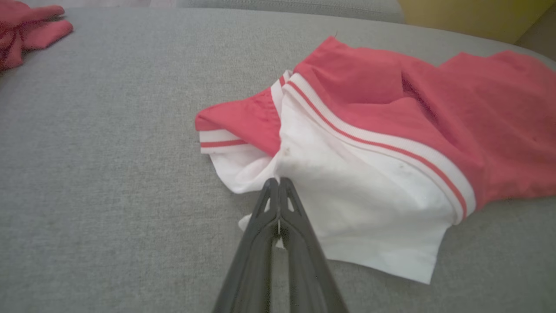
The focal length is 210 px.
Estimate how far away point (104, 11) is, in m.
0.265
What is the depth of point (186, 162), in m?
0.148
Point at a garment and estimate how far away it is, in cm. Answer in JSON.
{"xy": [348, 191], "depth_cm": 11.3}
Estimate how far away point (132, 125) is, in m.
0.159
